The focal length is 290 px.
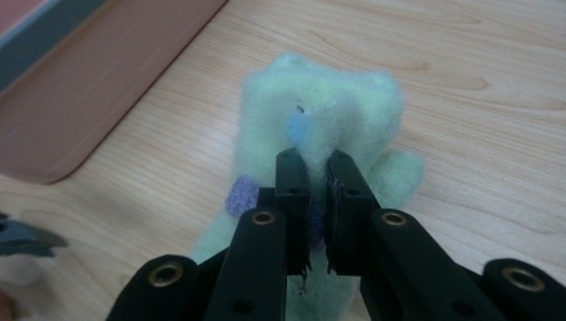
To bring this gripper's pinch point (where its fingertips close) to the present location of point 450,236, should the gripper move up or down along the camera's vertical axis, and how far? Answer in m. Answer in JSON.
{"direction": "down", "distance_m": 0.036}

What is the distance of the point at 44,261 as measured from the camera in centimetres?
17.6

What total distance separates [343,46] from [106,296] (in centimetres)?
23.7

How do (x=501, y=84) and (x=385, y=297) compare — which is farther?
(x=501, y=84)

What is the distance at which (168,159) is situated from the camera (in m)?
0.201

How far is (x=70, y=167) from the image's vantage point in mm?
196

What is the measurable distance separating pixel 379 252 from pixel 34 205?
0.230m

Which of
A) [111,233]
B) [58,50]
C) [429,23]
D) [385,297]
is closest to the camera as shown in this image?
[385,297]

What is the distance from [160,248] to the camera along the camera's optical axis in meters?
0.174

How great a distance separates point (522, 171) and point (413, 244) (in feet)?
0.544

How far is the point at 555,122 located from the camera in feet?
0.621

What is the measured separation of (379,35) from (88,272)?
266mm

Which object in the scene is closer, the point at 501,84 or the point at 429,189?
the point at 429,189

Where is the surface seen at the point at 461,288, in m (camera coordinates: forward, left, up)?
(0.049, -0.030, -0.022)

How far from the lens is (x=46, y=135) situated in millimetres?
171

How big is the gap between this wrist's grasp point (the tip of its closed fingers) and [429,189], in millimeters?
104

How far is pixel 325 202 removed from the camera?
93 mm

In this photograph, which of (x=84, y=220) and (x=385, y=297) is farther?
(x=84, y=220)

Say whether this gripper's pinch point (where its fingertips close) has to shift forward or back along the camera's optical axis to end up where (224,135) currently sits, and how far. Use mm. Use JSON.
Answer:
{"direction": "forward", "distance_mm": 93}

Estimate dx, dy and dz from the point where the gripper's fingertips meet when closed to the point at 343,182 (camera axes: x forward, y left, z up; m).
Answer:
(-0.031, -0.008, 0.000)

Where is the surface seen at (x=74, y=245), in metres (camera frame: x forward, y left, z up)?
(0.179, 0.130, -0.053)

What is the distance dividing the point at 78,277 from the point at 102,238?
24mm

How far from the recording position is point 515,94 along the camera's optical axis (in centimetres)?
20.1

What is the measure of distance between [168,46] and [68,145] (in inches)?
4.01

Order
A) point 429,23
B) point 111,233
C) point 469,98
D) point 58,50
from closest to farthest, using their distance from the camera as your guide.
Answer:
point 58,50 → point 111,233 → point 469,98 → point 429,23

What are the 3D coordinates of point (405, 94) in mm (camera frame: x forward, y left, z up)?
(208, -88, 47)

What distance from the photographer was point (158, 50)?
0.218m
